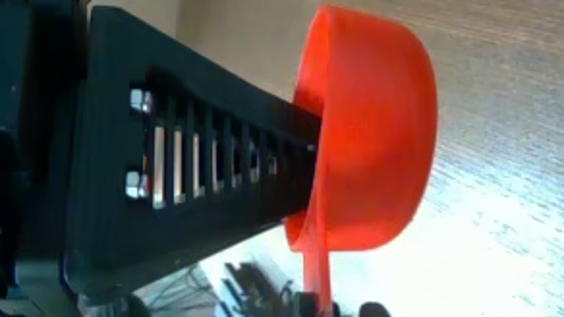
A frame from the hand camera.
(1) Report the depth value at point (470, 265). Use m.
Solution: About 0.285 m.
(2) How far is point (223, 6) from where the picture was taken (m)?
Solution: About 0.636 m.
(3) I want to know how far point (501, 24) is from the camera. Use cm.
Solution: About 27.1 cm.
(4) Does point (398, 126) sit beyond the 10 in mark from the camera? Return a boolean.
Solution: False
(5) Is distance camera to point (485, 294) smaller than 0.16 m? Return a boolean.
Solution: False
